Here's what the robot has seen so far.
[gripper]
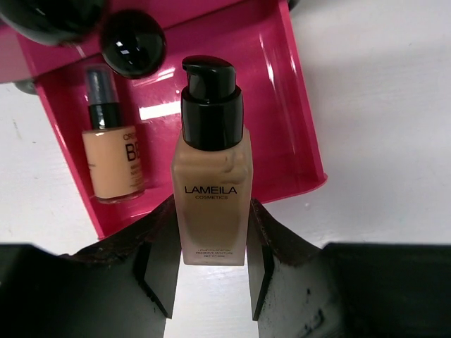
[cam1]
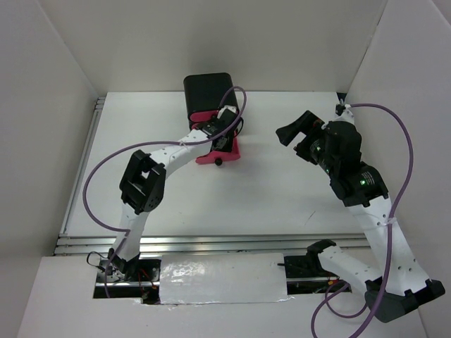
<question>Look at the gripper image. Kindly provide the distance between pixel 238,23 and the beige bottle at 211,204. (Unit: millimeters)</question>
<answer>150 millimeters</answer>
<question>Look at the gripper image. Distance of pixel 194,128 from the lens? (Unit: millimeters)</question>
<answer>94 millimeters</answer>
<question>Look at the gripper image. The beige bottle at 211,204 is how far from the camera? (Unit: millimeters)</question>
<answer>106 millimeters</answer>
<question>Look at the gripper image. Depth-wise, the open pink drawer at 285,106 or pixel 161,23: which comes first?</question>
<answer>pixel 161,23</answer>
